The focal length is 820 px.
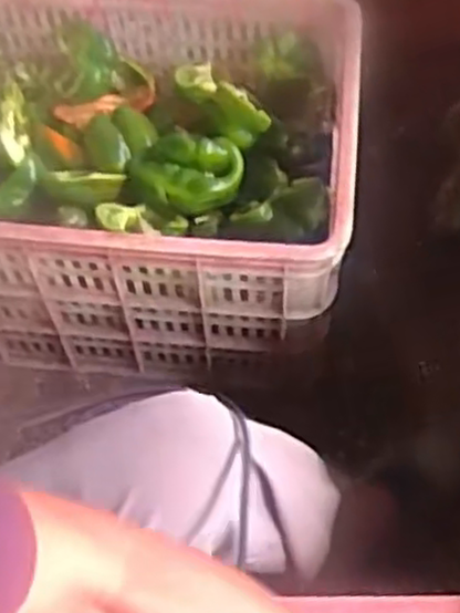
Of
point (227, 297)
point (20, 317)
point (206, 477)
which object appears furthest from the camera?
point (20, 317)

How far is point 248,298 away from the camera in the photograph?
802mm

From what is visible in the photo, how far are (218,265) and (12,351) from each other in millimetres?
370

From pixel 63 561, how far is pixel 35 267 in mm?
501

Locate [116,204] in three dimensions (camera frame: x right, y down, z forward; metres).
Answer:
(-0.119, -0.108, 0.870)

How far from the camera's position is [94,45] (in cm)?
99.4

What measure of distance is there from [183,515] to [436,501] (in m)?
0.503

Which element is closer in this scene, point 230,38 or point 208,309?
point 208,309

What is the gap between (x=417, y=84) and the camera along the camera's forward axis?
3.541 ft

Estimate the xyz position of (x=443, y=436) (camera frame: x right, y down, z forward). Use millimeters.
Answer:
(239, 145, 906)

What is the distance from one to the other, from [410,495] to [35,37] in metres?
0.716

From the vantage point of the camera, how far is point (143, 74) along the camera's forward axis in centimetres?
103.0

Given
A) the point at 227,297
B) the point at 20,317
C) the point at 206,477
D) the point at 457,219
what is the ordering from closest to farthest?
1. the point at 206,477
2. the point at 227,297
3. the point at 20,317
4. the point at 457,219

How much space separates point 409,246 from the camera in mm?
1030

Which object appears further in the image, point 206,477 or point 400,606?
point 400,606

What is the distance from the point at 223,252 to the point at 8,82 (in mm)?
431

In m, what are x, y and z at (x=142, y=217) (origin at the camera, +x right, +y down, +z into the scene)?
(-0.093, -0.095, 0.879)

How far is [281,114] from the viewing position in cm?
96.0

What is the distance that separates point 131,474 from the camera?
0.458 meters

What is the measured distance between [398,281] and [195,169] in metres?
0.301

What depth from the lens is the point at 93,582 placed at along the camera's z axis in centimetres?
34.0

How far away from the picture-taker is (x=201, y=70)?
0.964m

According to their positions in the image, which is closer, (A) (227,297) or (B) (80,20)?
(A) (227,297)
